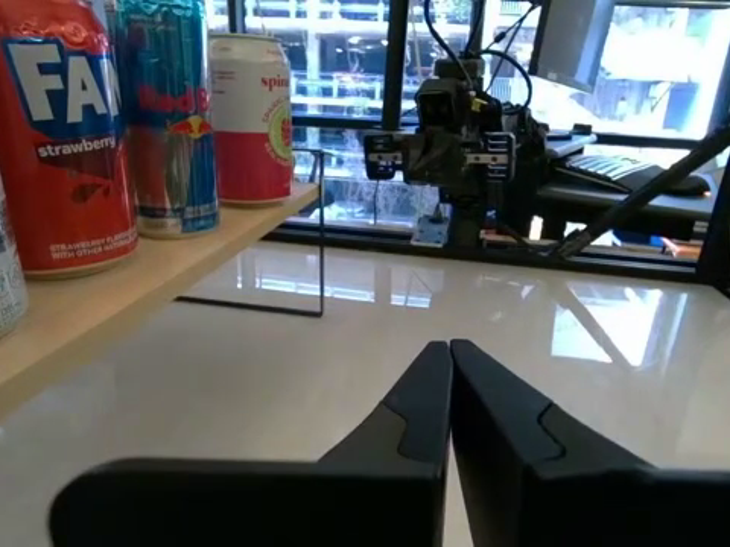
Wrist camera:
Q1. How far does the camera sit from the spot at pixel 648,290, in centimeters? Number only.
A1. 66.1

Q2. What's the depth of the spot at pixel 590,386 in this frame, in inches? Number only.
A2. 17.0

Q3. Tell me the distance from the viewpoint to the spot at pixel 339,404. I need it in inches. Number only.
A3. 15.6

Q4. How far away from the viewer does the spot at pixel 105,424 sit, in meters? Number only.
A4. 0.364

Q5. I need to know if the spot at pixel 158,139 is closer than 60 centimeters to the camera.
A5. Yes.

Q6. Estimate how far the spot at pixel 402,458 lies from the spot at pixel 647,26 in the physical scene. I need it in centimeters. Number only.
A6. 351.3

